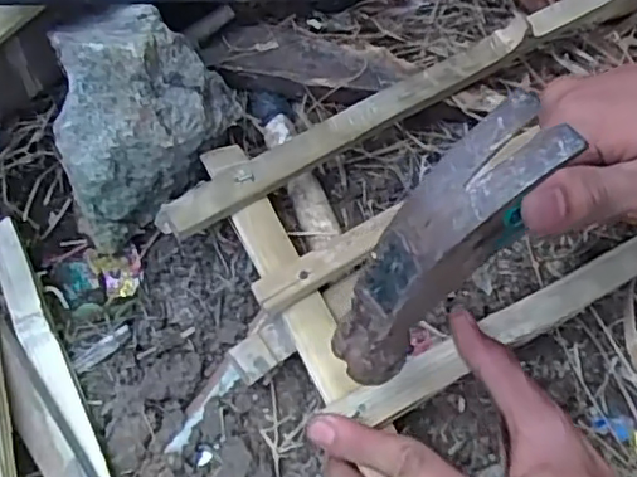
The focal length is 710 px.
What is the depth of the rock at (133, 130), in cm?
38.7
